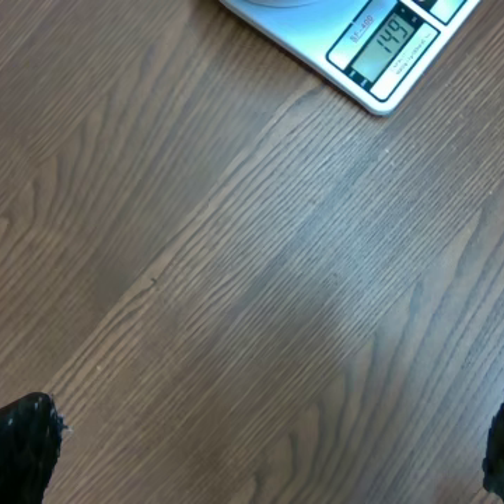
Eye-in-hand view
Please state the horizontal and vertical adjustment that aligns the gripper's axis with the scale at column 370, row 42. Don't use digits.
seven centimetres to the right, six centimetres up
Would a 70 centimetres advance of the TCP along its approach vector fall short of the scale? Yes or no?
no
